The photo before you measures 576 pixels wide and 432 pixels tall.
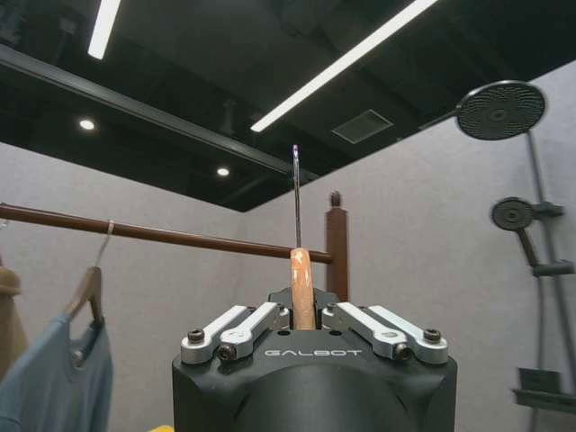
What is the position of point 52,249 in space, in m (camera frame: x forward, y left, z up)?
(2.040, 1.355, -0.183)

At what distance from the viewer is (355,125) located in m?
4.088

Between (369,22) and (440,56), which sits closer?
(369,22)

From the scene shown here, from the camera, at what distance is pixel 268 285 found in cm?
234.3

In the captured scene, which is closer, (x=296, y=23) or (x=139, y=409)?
(x=139, y=409)

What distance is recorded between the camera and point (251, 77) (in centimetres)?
362.4

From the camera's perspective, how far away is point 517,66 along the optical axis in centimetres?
356.5

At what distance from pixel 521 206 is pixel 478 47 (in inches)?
118.68

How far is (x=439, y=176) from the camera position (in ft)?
4.915

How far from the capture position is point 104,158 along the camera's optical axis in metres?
4.612

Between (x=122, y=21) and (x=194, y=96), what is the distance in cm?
113.7

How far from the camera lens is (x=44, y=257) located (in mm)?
2007

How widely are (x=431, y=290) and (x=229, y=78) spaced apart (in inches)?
121.63

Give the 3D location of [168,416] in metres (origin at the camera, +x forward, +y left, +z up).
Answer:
(2.202, 0.729, -1.251)

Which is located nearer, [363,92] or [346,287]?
[346,287]

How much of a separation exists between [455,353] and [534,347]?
0.761 feet

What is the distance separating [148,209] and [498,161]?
2.086 metres

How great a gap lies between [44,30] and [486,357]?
179.45 inches

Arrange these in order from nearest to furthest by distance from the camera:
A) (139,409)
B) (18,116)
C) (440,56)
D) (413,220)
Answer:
(413,220) < (139,409) < (440,56) < (18,116)

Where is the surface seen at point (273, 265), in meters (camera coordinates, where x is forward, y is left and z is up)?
(2.356, 0.073, -0.311)

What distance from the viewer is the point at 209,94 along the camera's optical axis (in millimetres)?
4094

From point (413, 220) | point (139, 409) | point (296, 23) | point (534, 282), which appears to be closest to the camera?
point (534, 282)

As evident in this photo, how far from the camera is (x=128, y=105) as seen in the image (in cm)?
384.7
